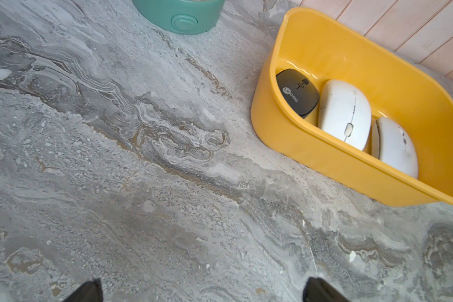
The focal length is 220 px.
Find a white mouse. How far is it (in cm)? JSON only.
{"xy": [346, 118], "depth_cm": 24.3}
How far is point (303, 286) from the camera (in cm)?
19.7
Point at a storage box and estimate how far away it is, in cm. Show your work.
Pixel: (318, 47)
Edge pixels: (342, 183), (403, 60)
Span in the image = √((403 - 342)² + (183 - 60)²) = 137 px
True span ≈ 16.4 cm
Distance = focal length · true span / span in the image = 220 · 16.4 / 137 = 26.3 cm
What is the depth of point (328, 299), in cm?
8.0
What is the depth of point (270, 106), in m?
0.193
